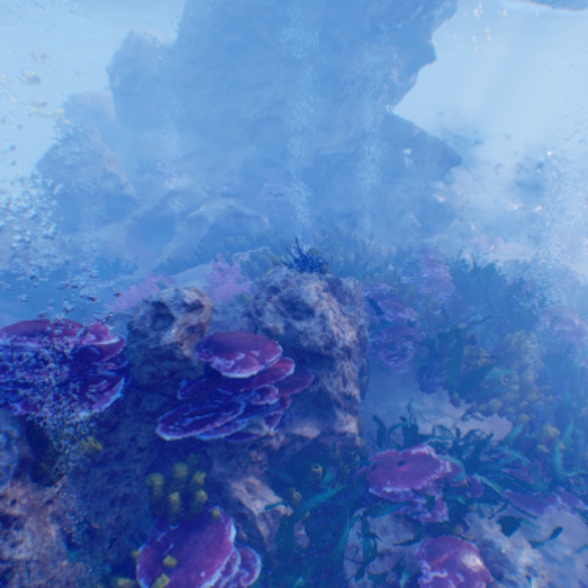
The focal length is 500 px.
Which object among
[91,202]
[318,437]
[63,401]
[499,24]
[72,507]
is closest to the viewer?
[63,401]

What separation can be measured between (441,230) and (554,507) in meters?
13.2

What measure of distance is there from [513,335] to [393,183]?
1146 cm

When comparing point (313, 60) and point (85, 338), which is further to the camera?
point (313, 60)

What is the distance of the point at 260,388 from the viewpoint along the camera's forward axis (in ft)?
18.2

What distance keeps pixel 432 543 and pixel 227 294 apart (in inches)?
294

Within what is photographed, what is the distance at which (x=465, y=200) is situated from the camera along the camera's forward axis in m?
19.3

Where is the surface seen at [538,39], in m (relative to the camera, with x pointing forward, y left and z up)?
(45.60, -23.26, 24.03)

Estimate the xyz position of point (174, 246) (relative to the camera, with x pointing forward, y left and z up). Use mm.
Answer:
(15611, 3578, 1452)

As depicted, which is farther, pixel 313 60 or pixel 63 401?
pixel 313 60

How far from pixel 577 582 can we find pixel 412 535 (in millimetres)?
2274

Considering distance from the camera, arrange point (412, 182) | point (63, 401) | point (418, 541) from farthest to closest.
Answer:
point (412, 182), point (418, 541), point (63, 401)

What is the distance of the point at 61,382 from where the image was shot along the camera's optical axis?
4.87m

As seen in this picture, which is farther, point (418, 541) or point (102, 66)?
point (102, 66)

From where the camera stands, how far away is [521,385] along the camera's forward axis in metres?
8.17

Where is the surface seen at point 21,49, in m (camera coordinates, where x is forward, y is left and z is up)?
(61.16, 31.50, 28.54)

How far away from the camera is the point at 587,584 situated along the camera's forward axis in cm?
594

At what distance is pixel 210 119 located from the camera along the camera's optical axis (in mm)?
20272

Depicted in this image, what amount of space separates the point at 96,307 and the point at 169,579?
11.7 meters

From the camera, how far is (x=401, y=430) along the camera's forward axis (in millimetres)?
7253

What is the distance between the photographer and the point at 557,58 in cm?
5851

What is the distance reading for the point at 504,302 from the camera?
1015cm

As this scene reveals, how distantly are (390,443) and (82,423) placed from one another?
4.17m
